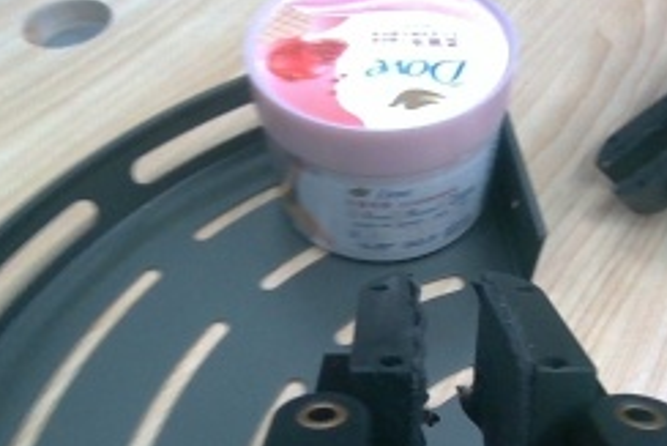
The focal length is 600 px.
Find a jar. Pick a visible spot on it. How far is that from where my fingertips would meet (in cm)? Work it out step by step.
Where the fingertips would meet: pixel (441, 343), depth ≈ 11.4 cm
Jar: pixel (378, 72), depth ≈ 20.0 cm
Ahead = object depth − fingertip depth = 20.0 − 11.4 = 8.6 cm
Right of the fingertips ≈ -1.4 cm
Down from the fingertips ≈ -8.6 cm
Total distance = √(ahead² + right² + down²) = √(8.6² + (-1.4)² + (-8.6)²) = 12.2 cm
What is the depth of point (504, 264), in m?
0.244
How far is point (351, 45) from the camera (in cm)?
20.8
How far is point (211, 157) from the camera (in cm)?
26.8
